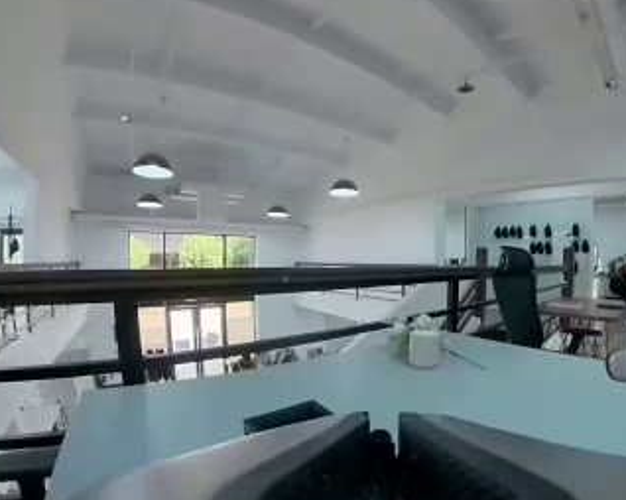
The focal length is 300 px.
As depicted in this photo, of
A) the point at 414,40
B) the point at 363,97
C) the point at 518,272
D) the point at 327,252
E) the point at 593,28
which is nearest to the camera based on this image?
the point at 518,272

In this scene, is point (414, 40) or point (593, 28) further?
point (414, 40)

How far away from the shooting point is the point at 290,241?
7.360 m

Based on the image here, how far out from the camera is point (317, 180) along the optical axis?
7.216 metres

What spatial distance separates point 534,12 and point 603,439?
3.989m

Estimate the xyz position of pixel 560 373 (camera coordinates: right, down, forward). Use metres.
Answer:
(0.646, 0.333, 0.577)

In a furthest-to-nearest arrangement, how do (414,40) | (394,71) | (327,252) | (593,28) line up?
(327,252) > (394,71) > (414,40) > (593,28)

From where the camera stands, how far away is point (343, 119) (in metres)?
5.355

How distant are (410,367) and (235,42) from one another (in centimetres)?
438.3

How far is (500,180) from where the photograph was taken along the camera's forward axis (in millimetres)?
4192

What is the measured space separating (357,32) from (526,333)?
3887 millimetres

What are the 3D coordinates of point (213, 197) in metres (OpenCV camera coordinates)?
(-2.174, -1.130, 6.545)

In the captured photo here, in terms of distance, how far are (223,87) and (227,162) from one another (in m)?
2.236

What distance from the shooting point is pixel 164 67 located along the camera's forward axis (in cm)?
389.5

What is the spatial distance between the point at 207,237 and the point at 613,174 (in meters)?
7.623

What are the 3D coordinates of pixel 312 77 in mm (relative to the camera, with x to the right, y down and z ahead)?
(-103, -2671, 4360)

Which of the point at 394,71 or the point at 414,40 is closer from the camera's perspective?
the point at 414,40

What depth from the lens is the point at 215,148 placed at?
6065 mm

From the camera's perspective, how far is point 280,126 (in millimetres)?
5635

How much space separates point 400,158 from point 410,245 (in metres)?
1.864

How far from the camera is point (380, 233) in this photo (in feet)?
21.194

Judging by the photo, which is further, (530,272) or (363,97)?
(363,97)

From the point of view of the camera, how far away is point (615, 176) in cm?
268.8
